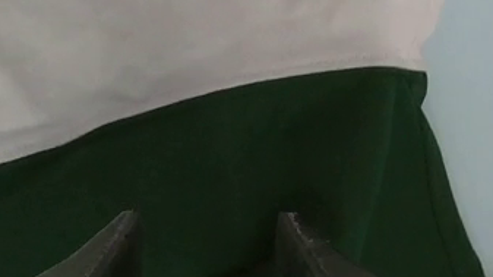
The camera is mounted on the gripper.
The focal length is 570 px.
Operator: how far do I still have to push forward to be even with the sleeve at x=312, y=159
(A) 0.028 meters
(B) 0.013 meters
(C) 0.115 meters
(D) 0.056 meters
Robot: (D) 0.056 meters
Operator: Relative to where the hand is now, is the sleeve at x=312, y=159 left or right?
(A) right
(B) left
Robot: (A) right
